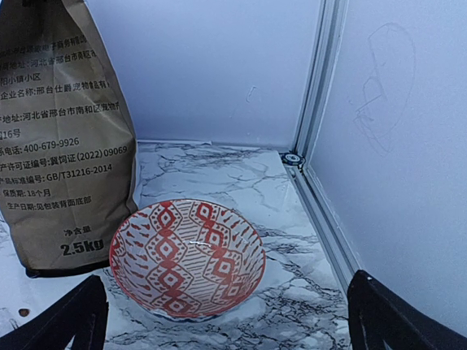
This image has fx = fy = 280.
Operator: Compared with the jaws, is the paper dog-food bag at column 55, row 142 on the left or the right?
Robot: From what I can see, left.
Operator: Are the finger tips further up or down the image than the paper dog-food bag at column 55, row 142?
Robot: The finger tips are further down in the image.
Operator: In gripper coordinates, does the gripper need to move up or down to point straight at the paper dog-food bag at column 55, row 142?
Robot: To aim directly at the paper dog-food bag at column 55, row 142, the end effector must shift, in its own frame, up.
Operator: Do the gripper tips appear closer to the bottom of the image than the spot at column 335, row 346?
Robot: No.
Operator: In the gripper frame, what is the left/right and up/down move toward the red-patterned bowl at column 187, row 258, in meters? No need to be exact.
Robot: Move 0.04 m to the left and 0.11 m down.
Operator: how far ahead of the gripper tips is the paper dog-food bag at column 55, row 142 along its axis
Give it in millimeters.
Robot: The paper dog-food bag at column 55, row 142: 94 mm.
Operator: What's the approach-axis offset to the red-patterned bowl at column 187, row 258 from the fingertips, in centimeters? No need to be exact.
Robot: Around 12 cm to go.
